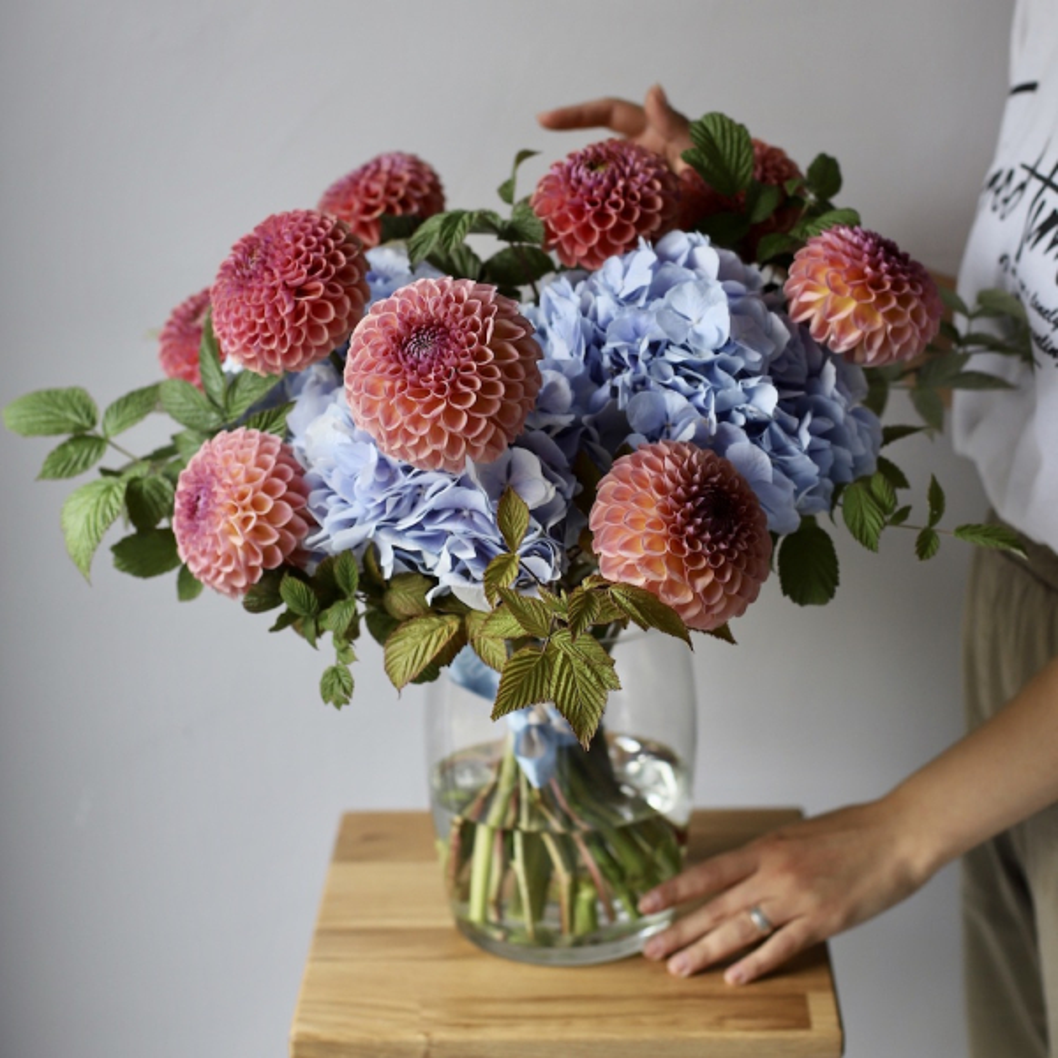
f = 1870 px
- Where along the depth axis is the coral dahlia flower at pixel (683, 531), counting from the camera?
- 101 cm
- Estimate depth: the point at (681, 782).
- 135 cm
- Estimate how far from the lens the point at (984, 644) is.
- 146 cm
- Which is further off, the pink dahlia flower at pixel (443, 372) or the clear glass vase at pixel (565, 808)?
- the clear glass vase
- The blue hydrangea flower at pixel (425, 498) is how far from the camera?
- 106 cm
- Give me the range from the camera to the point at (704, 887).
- 133 cm
